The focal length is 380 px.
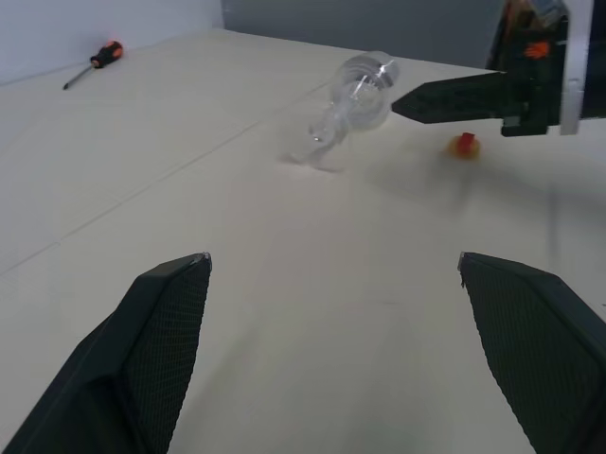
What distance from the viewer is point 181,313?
80 mm

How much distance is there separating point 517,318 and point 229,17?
893 mm

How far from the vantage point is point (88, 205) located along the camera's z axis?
0.29 metres

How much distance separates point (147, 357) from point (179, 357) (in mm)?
14

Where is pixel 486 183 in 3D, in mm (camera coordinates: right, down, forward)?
(150, -37, 304)

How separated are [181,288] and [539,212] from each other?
27.9 cm

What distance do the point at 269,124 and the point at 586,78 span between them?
27.2cm

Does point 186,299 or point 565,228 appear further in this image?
point 565,228

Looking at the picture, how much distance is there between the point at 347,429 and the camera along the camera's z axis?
5.85 inches

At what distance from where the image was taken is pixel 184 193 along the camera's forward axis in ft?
0.98

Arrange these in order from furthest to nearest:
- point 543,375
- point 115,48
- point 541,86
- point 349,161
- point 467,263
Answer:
point 115,48 → point 349,161 → point 541,86 → point 467,263 → point 543,375

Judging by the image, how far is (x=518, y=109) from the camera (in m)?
0.24

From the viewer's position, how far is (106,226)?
267mm

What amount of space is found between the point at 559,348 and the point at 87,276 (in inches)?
9.57

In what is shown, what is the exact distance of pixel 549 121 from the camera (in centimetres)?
23.8

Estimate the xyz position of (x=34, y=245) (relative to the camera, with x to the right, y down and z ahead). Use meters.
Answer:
(-0.184, 0.012, 0.253)

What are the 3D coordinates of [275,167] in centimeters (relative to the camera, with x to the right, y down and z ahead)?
(-2.4, -5.3, 32.7)

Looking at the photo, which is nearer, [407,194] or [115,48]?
[407,194]

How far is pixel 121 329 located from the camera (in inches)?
2.48

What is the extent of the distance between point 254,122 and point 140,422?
14.60 inches

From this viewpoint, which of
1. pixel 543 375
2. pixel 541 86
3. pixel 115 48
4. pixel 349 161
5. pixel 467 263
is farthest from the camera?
pixel 115 48

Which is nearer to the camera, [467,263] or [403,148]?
[467,263]

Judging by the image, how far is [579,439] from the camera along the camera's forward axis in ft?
0.20
